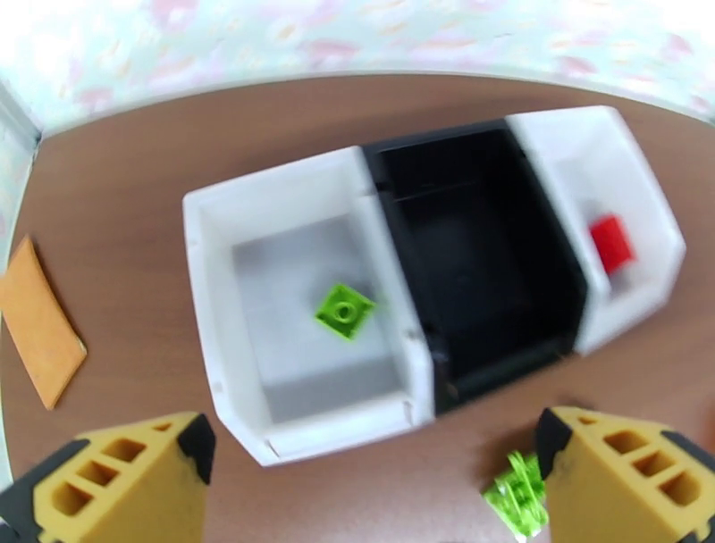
Measured against the claw, the black bin at x=474, y=259 lies right.
The along-axis distance from the fingertips to the black bin at x=474, y=259 works out to 20.1 cm.
